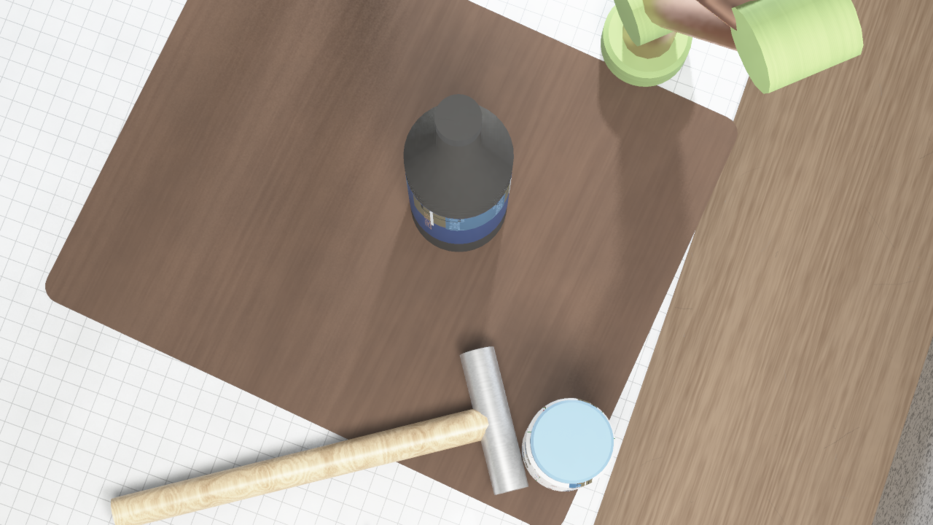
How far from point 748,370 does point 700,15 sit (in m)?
0.925

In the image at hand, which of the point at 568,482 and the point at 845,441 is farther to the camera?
the point at 845,441

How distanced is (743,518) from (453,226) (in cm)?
81.0

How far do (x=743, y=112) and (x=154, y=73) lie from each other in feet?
2.725

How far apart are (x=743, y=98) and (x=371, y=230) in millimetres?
760

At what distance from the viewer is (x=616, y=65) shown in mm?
1442

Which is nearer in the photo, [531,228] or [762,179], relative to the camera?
[531,228]

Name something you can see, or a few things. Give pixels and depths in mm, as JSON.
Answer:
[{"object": "bottle", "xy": [458, 173], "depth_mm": 1230}]

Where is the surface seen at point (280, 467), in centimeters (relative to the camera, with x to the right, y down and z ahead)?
(-14.1, 15.5, 140.0)

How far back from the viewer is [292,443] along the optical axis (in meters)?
1.429

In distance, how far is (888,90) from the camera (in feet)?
6.855

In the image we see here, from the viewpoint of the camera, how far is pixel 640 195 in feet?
4.784

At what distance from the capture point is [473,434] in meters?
1.407

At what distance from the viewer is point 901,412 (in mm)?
2035

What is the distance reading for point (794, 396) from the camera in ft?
6.685

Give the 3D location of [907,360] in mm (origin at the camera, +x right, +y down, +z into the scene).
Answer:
(487, 108, 2044)

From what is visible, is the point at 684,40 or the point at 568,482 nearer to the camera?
the point at 568,482

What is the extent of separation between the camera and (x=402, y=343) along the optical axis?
144.0 centimetres
